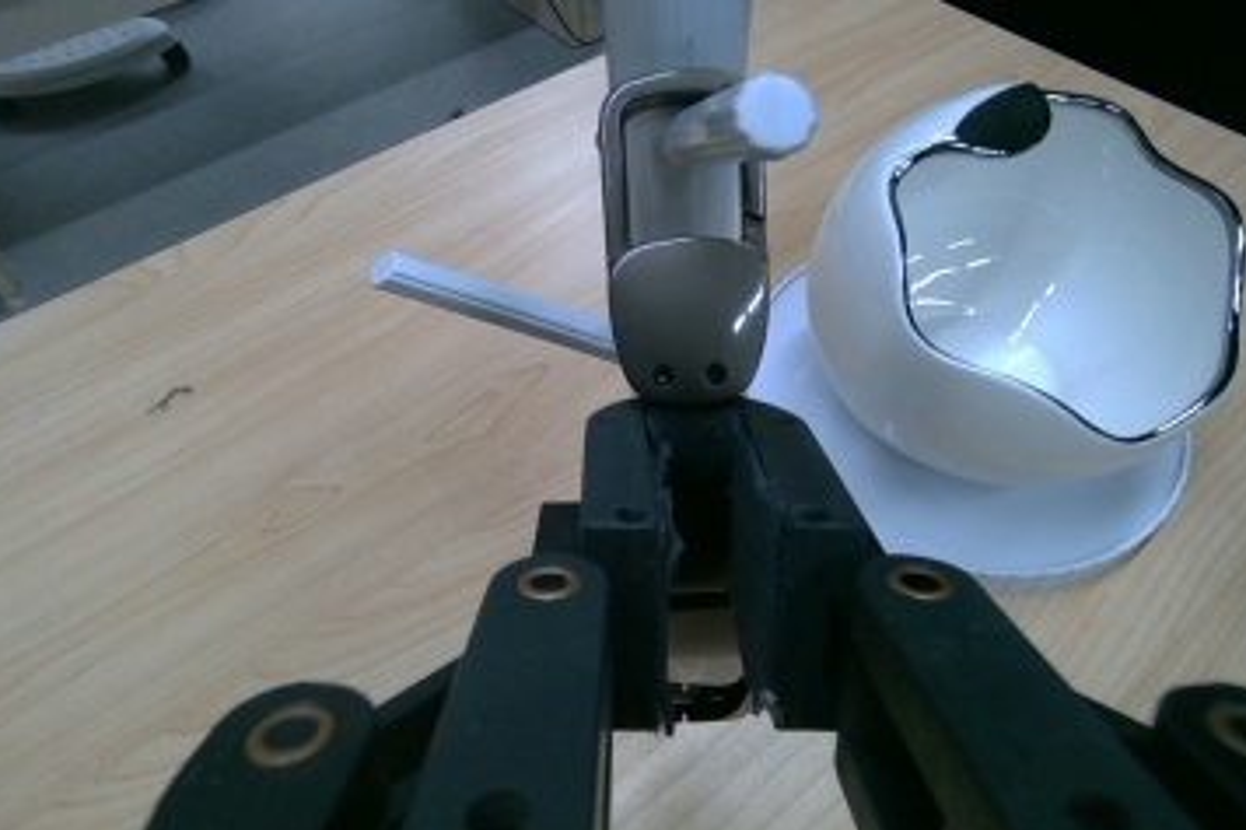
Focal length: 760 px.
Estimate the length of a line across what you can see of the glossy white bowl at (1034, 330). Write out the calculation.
Real size ≈ 13.8 cm
Edge pixels: (896, 450), (1153, 145)
Size in pixels = √((1153 - 896)² + (450 - 145)²) = 399 px
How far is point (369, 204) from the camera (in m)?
0.402
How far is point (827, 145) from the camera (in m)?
0.418
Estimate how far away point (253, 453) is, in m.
0.311
